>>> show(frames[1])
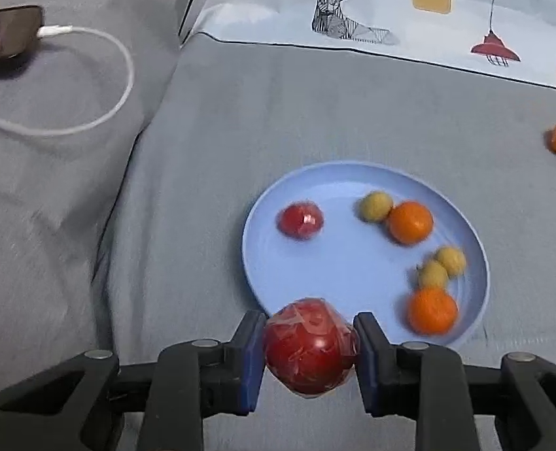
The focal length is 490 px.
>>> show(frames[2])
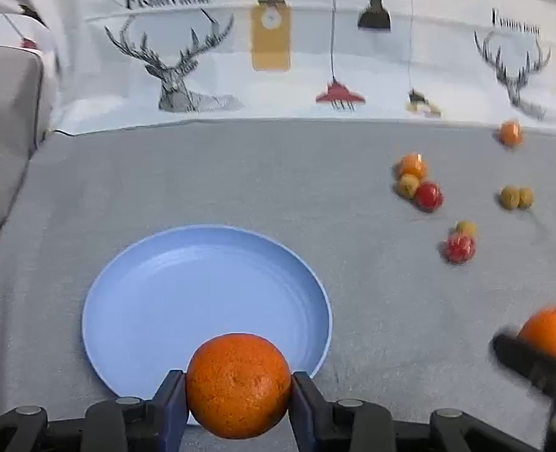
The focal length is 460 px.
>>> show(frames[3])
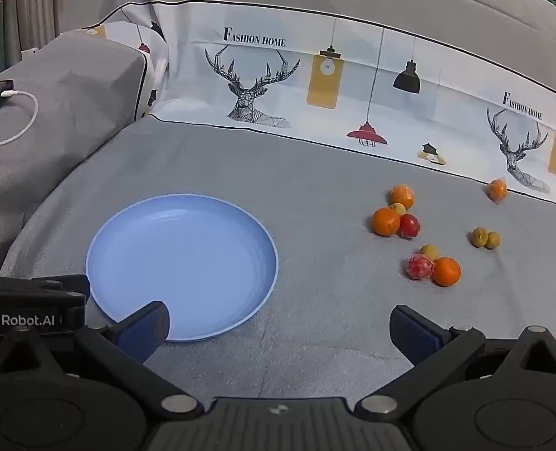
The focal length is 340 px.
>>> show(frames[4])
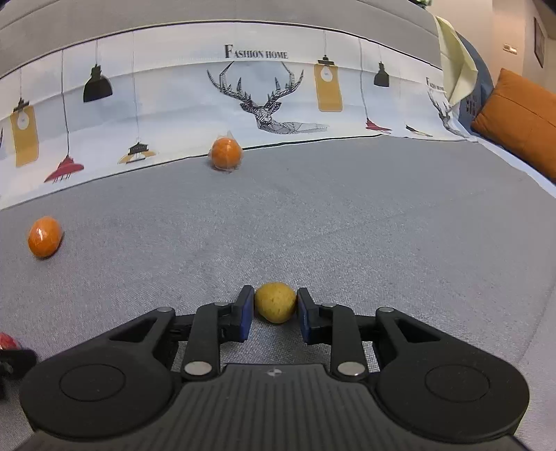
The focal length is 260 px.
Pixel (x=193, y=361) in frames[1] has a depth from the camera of ten centimetres.
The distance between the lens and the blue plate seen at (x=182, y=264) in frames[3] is thirty-five centimetres.
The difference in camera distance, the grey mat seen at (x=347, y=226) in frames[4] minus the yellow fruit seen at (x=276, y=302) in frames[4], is ten centimetres.
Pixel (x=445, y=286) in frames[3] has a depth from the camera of thirty-seven centimetres.
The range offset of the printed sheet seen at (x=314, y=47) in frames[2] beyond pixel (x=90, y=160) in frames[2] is sixteen centimetres.
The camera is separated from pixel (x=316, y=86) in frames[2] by sixty-nine centimetres.
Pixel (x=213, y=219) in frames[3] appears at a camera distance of forty centimetres.
